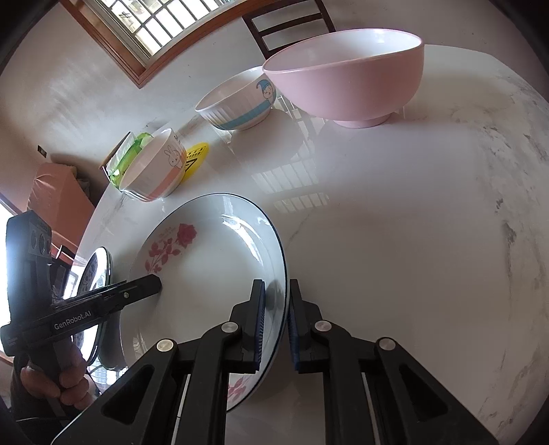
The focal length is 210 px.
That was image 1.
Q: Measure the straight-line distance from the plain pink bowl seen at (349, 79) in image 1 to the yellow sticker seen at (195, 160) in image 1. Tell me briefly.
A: Roughly 25.4 centimeters.
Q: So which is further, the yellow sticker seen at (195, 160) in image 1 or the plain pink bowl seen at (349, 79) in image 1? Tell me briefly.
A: The yellow sticker, it's more distant.
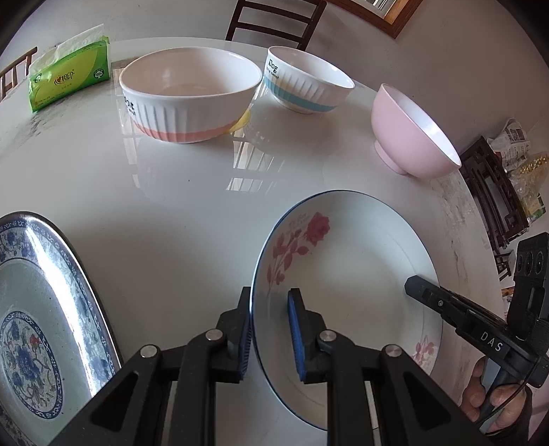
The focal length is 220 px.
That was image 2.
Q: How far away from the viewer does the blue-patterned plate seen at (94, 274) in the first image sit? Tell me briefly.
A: 26.4 centimeters from the camera.
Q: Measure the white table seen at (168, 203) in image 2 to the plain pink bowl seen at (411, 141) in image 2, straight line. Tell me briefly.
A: I'd say 23.7 centimeters.
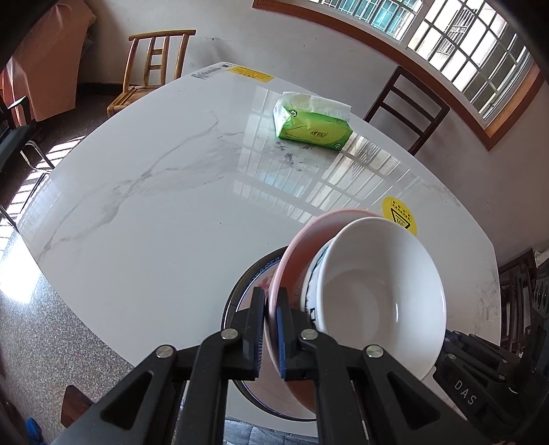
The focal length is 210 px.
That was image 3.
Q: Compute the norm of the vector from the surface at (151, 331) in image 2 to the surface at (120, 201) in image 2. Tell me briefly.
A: My estimate is 9.3 centimeters.
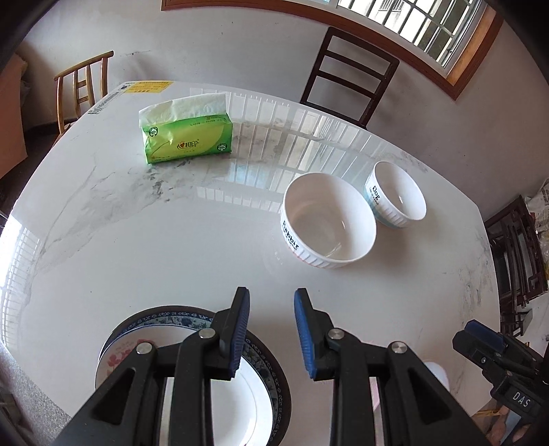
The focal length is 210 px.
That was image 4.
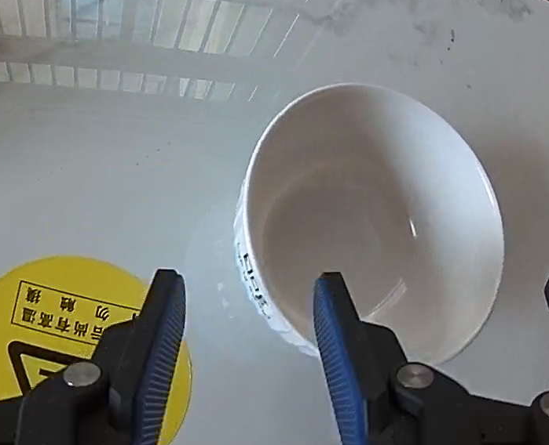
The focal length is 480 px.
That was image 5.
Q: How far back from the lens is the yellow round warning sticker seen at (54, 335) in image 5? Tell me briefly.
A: Approximately 18.2 centimeters.
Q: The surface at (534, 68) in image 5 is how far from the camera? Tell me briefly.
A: 34.3 centimeters or so.
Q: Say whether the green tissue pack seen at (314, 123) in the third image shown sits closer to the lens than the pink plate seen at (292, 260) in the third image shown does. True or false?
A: false
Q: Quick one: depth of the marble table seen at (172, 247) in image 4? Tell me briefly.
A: Looks like 23.1 centimeters.
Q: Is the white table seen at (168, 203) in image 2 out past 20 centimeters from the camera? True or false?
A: false
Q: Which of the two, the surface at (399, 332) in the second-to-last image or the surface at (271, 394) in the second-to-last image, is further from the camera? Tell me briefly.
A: The surface at (399, 332) in the second-to-last image.
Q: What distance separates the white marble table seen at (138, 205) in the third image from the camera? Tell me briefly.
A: That's 22.9 centimeters.
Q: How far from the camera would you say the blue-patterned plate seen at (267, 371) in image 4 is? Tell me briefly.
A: Somewhere near 17.3 centimeters.
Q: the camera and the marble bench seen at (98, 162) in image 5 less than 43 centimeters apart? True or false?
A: true
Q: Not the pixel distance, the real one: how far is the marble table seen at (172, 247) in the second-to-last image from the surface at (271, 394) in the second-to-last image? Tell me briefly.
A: About 19.6 centimeters, straight-line.
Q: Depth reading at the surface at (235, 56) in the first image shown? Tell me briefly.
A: Close to 76.7 centimeters.
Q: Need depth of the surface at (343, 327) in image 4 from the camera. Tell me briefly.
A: 23.1 centimeters.
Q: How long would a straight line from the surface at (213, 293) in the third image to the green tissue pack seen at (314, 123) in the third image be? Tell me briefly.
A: It's about 31.2 centimeters.
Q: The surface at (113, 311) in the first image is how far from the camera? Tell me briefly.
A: Its depth is about 12.1 centimeters.
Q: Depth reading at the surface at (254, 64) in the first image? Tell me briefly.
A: Around 81.2 centimeters.
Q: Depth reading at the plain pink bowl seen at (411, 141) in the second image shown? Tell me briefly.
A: Depth: 18.5 centimeters.
